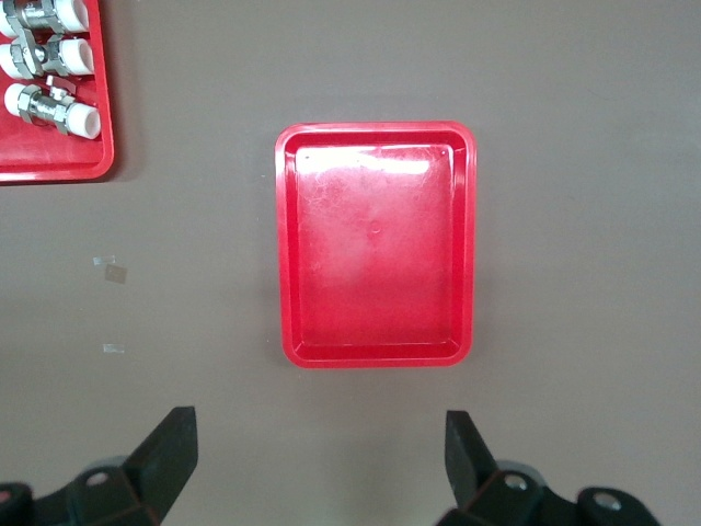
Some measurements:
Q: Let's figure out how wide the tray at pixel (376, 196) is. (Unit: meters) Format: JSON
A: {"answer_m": 0.26}
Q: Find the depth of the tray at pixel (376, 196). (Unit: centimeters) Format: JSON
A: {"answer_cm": 59}
